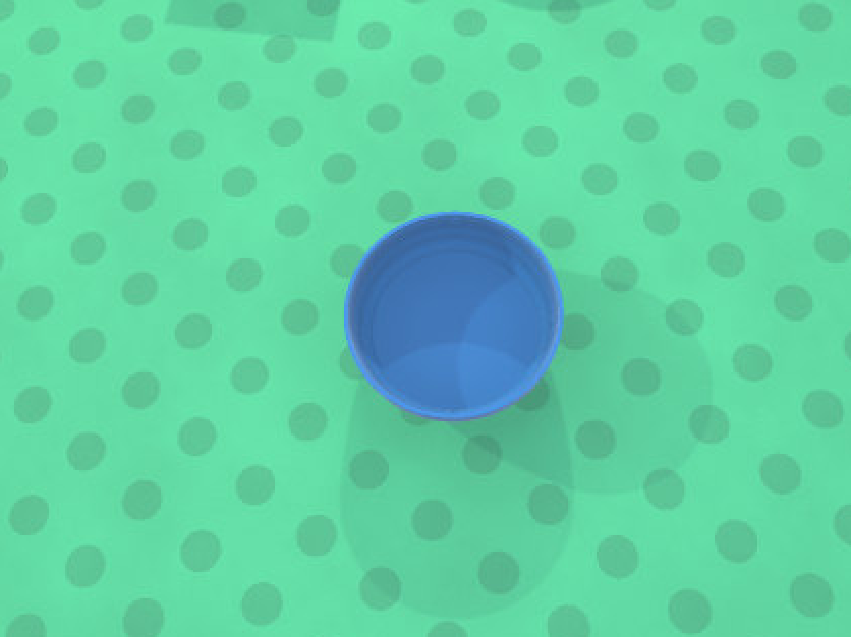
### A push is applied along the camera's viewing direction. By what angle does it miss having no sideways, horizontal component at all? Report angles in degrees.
~20 degrees

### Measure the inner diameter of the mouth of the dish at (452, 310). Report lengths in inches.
~2.8 inches

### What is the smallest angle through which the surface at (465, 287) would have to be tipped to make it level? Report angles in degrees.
~0 degrees

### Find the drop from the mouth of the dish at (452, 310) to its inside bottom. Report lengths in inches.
~0.8 inches

